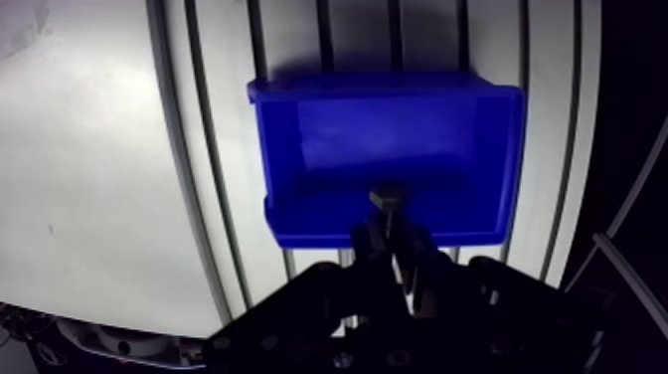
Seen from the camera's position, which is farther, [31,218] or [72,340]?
[72,340]

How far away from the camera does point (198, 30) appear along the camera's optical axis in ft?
0.88

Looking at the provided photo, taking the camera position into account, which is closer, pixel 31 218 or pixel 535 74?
pixel 535 74

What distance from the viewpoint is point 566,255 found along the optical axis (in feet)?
1.03

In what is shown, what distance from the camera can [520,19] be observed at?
23.8 centimetres

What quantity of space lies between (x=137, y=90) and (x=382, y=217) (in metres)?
0.22

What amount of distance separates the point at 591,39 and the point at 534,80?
67 mm

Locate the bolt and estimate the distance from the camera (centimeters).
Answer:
[386, 197], 16.3 centimeters

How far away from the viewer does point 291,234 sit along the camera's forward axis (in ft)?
0.82

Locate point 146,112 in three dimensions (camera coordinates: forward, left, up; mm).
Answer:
(281, 139, 63)

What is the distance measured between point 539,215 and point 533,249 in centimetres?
3.6

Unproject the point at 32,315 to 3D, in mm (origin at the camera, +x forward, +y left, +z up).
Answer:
(1724, 1730, -752)

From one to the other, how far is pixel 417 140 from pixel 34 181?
0.38m

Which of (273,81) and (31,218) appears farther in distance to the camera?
(31,218)

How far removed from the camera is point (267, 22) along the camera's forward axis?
25.4 centimetres

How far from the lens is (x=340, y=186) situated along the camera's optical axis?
0.30 m

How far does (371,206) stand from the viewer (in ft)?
0.89

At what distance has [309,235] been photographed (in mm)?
247
